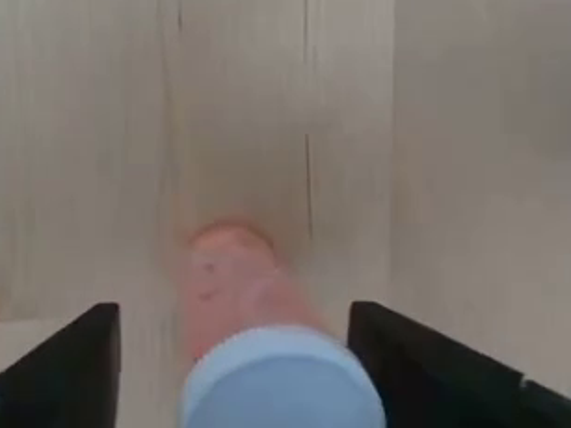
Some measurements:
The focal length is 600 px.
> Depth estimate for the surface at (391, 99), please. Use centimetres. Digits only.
13.1
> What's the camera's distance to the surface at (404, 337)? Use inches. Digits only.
3.6
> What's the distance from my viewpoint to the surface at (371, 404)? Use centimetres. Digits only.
7.9
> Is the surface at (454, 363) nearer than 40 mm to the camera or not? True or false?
false
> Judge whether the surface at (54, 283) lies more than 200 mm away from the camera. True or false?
false
